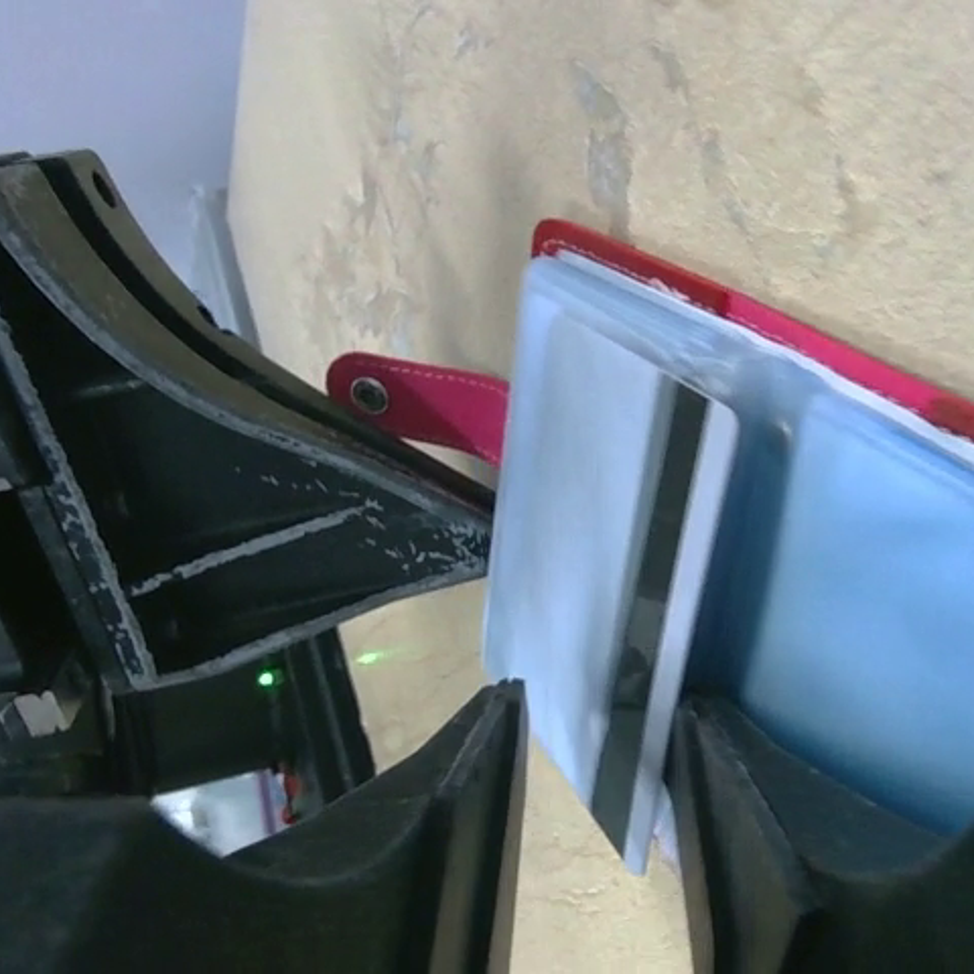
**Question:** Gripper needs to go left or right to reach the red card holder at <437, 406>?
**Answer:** Left, judging by the image.

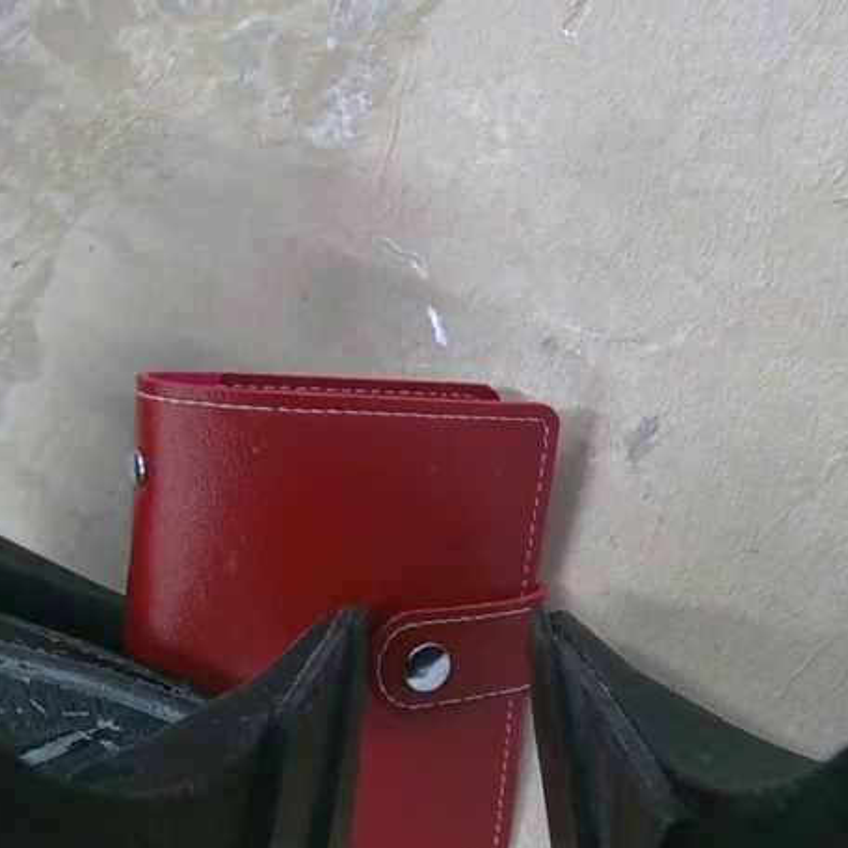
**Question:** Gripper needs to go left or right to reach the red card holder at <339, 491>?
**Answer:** Left, judging by the image.

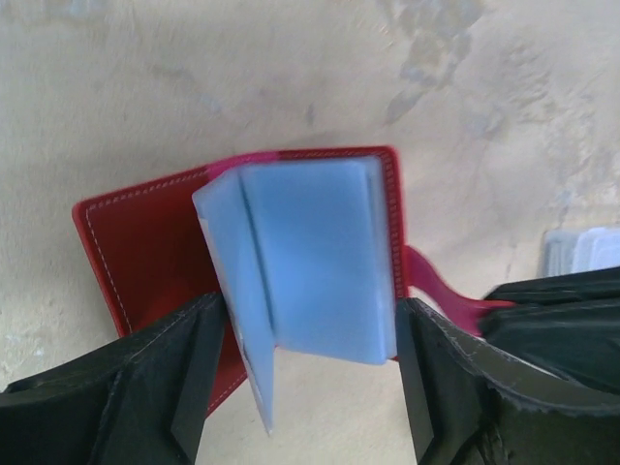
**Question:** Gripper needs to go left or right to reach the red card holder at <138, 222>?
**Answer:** Left, judging by the image.

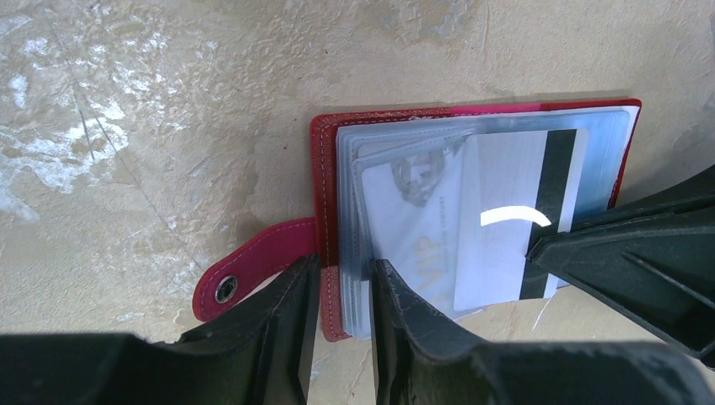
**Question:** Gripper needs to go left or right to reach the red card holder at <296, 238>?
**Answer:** Left, judging by the image.

